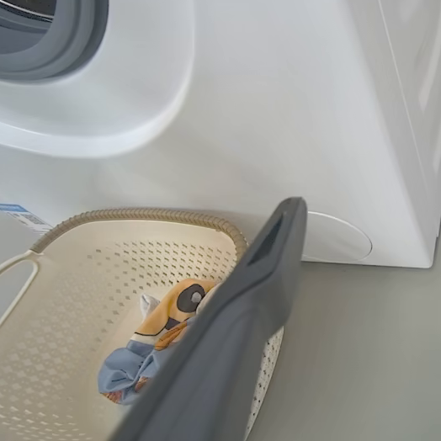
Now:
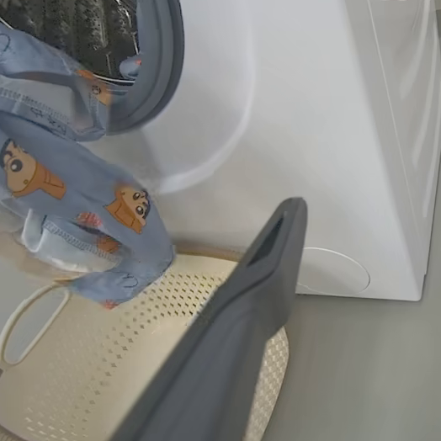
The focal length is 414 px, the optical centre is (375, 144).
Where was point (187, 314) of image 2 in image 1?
[174, 283]
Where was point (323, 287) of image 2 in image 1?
[320, 254]
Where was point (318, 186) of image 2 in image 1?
[299, 141]
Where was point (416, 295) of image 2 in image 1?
[426, 262]
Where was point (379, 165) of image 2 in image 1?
[374, 112]
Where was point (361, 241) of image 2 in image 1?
[358, 205]
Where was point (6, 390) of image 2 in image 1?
out of view
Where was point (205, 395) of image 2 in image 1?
on the gripper
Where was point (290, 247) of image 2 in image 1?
on the gripper
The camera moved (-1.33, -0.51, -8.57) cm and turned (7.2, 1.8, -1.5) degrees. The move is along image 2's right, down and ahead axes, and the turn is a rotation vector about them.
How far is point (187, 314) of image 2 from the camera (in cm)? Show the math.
In image 1: (174, 283)
Lens distortion: small
With the camera's turn undone = (174, 283) rotated by (-7.2, -1.8, 1.5) degrees = (142, 341)
Parallax in x = 142 - 187 = -45 px
Pixels from centre = 142 - 375 = -233 px
Depth = (focal length * move right - pixels from centre * move ahead) / parallax = (414 * (-1.33) - (-233) * (-8.57)) / (-45) = (-550.62 - 1996.81) / (-45) = -2547.43 / (-45) = 56.6 cm
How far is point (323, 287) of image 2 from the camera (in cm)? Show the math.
In image 1: (320, 254)
Lens distortion: small
With the camera's turn undone = (320, 254) rotated by (-7.2, -1.8, 1.5) degrees = (300, 311)
Parallax in y = 311 - 287 = 24 px
Pixels from centre = 311 - 144 = 167 px
Depth = (focal length * move down - pixels from centre * move ahead) / parallax = (414 * (-0.51) - 167 * (-8.57)) / 24 = (-211.14 - (-1431.19)) / 24 = 1220.05 / 24 = 50.8 cm
